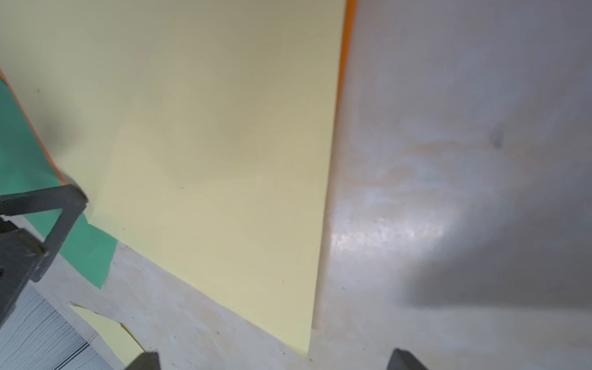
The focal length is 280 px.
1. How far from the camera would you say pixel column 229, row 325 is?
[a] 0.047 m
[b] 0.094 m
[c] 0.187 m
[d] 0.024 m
c
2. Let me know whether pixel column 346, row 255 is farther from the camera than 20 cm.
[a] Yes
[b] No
b
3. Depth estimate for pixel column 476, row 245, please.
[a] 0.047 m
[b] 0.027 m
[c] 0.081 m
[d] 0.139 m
c
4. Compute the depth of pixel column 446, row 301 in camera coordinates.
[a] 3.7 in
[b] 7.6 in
a
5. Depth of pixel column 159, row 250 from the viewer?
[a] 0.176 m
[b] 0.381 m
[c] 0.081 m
a
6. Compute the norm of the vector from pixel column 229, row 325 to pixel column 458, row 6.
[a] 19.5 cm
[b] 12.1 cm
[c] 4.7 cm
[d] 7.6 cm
a
